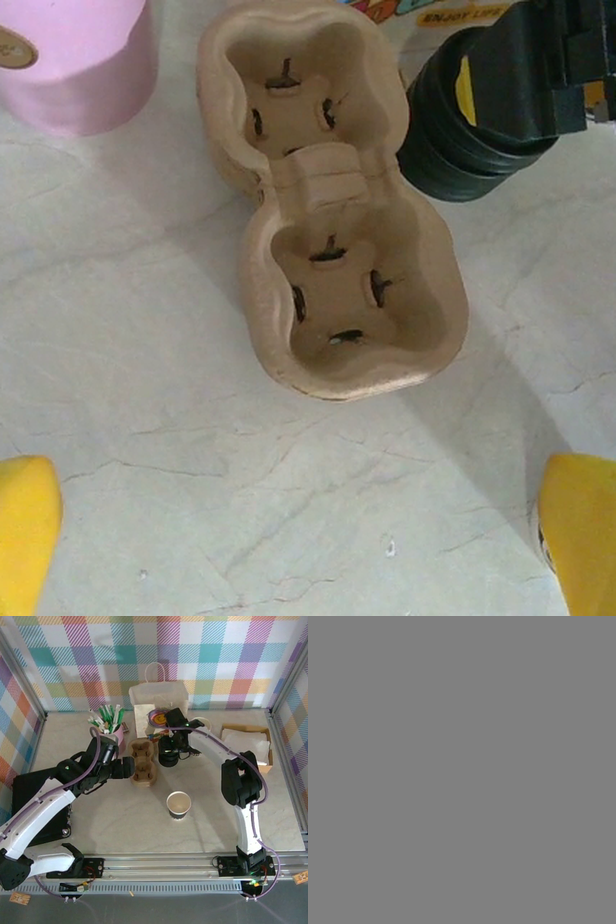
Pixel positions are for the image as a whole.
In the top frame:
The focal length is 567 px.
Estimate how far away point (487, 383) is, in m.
0.357
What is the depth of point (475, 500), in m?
0.336
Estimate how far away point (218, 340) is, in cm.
33.5
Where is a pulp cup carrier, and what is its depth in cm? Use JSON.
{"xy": [331, 272], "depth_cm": 31.9}
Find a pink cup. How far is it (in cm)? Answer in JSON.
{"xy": [59, 12], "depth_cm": 25.3}
